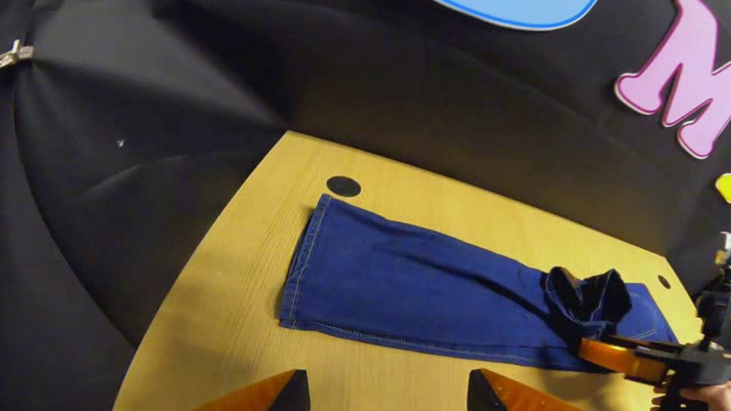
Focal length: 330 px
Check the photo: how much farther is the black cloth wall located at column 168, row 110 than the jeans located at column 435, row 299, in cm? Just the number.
8.1

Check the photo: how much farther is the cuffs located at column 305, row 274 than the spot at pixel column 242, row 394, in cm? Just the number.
25.2

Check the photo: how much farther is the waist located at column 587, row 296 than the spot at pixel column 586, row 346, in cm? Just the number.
8.8

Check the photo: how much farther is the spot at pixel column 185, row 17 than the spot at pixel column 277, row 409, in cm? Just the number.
26.2

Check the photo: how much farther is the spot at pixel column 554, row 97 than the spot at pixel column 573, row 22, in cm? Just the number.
10.7

